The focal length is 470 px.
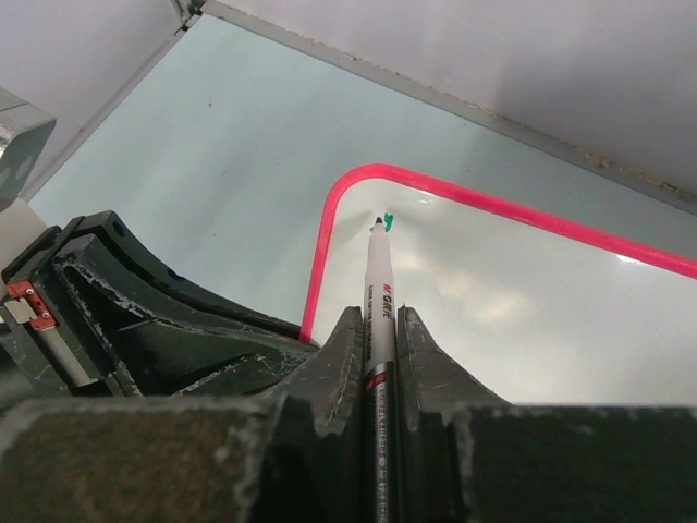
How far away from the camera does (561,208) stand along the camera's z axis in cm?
43.9

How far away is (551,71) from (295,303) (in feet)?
1.043

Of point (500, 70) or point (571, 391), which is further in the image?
point (500, 70)

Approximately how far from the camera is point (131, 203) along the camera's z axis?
1.637 ft

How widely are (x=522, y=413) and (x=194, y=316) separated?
20.0cm

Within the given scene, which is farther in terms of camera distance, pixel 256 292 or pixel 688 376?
pixel 256 292

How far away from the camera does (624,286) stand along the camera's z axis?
0.178m

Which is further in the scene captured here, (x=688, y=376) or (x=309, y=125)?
(x=309, y=125)

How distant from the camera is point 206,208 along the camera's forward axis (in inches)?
19.14

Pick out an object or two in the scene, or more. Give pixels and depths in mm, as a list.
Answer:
- board (573, 316): 191 mm
- white marker (378, 286): 148 mm

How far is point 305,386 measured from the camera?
84 mm

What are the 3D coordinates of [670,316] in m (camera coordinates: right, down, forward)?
(0.128, 0.022, 0.175)

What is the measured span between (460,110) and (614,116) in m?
0.156

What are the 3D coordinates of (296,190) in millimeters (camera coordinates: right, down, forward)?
(-52, -72, 483)

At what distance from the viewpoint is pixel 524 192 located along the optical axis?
1.479ft

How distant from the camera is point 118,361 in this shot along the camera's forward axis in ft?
0.657

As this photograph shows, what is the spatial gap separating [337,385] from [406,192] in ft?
0.432

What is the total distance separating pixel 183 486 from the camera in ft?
0.105
